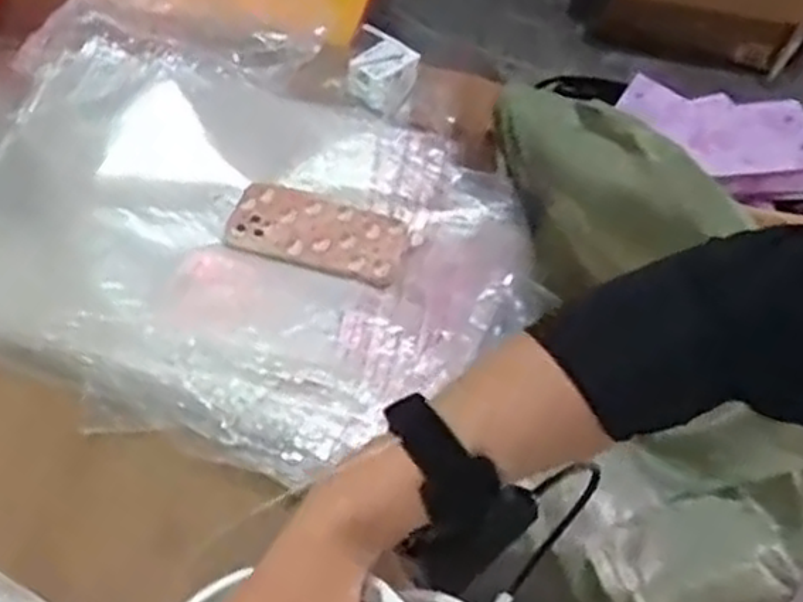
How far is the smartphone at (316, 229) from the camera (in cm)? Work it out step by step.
Edges: (233, 209), (407, 257)
True size across the line of sight ~ 17.0 cm
Size in pixels = sqrt((407 - 233)**2 + (257 - 209)**2) = 180 px
Focal length ~ 920 px
Depth = focal length * true size / size in pixels = 920 * 17.0 / 180 = 86.9 cm
